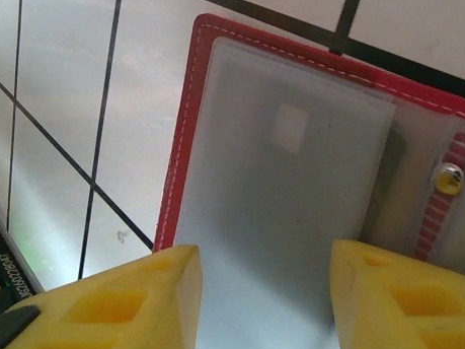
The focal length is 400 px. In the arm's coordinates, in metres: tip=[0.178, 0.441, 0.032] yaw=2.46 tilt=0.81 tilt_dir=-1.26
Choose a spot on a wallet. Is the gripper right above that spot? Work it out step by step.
Wallet: at (308, 147)
Where the gripper would land: (297, 247)
Gap right in the image ≈ 0.003 m
Gap up in the image ≈ 0.026 m
Image right, in the arm's axes = (cos(yaw), sin(yaw)) = (cos(2.46), sin(2.46)) = (-0.777, 0.630)
Image up, in the arm's axes = (-sin(yaw), cos(yaw)) = (-0.630, -0.777)
Move = gap right · image right + gap up · image up = 0.003 · (-0.777, 0.630) + 0.026 · (-0.630, -0.777) = (-0.019, -0.018) m
Goal = tip + move = (0.178, 0.441) + (-0.019, -0.018) = (0.159, 0.423) m
Length of the move = √((-0.019)² + (-0.018)²) = 0.026 m
Lined up (within 0.02 m)? 0.026 ≥ 0.02, so no
